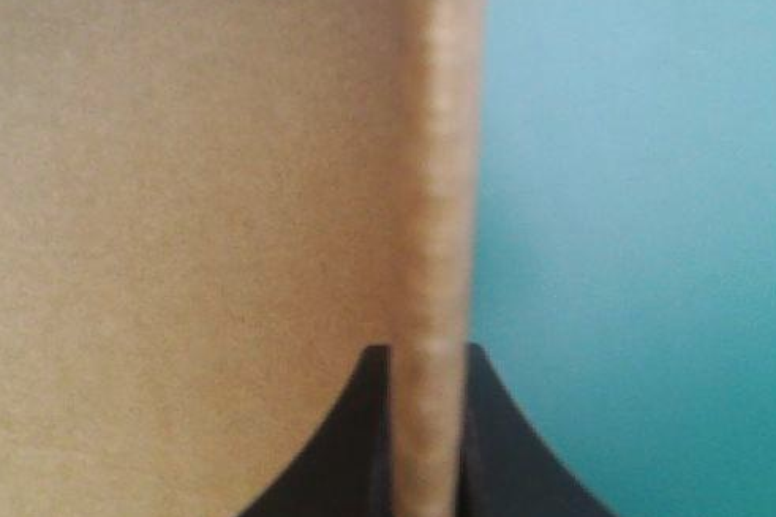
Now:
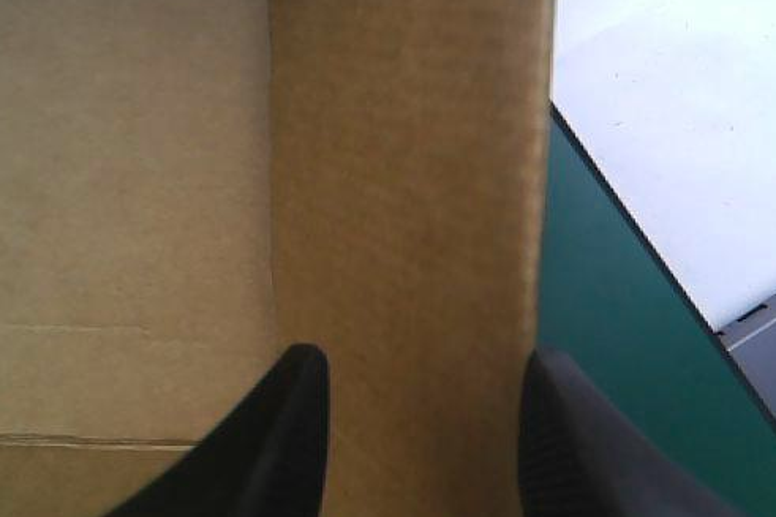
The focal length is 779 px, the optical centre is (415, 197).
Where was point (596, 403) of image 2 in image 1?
on the gripper
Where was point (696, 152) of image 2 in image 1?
out of view
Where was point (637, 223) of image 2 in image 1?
out of view
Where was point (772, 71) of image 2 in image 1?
out of view
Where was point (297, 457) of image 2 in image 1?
on the gripper
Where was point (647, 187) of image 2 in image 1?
out of view
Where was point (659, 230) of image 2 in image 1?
out of view
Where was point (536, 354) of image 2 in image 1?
on the gripper
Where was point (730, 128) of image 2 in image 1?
out of view
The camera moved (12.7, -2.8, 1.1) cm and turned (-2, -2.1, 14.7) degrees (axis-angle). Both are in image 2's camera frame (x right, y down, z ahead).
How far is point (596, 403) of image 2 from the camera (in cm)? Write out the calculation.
Match in image 1: it moves with the camera, so can't triangulate
Depth ≈ 10.0 cm
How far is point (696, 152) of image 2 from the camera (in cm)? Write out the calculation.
Match in image 1: out of view, so can't triangulate
Depth ≈ 25.8 cm
